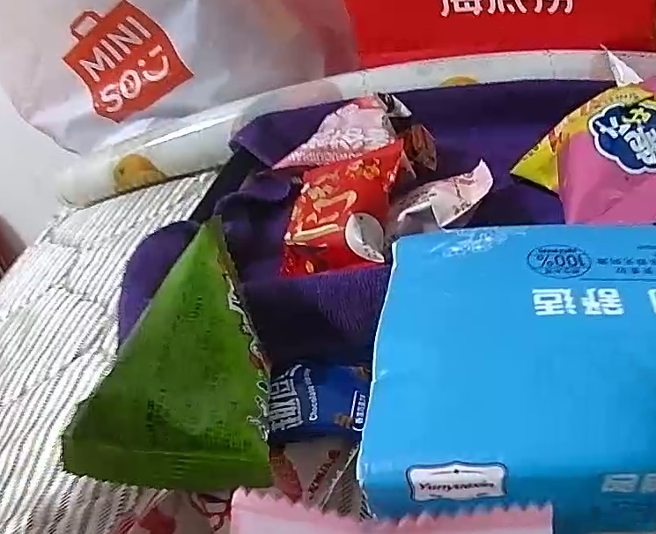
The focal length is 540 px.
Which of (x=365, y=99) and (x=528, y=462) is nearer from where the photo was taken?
(x=528, y=462)

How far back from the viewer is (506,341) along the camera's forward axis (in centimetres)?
11.3

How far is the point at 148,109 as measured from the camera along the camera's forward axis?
0.411 metres

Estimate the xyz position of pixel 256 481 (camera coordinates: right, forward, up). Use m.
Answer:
(-0.019, 0.129, -0.053)

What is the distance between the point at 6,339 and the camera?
31.7cm

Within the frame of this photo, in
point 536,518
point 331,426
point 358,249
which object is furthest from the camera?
point 358,249

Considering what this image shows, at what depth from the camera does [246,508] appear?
0.083 m

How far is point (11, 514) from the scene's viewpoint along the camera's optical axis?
19.3 centimetres

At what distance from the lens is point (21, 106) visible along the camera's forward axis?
436mm

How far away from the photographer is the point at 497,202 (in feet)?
0.873

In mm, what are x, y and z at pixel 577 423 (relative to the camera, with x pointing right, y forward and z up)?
(48, 93, -28)

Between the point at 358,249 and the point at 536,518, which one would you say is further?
the point at 358,249

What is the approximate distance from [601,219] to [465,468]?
0.472 feet

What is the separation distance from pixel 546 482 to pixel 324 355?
0.108 metres

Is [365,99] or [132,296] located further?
[365,99]

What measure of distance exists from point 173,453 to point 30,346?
0.730 ft

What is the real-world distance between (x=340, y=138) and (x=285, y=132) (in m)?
0.111

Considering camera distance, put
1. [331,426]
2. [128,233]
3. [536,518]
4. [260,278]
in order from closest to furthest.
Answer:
[536,518] < [331,426] < [260,278] < [128,233]

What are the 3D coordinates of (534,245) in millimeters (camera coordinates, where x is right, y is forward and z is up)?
(55, 139, 8)

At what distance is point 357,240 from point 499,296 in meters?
0.092

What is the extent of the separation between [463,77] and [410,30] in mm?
76

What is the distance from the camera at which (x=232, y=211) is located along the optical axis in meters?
0.288

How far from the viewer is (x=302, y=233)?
8.90 inches
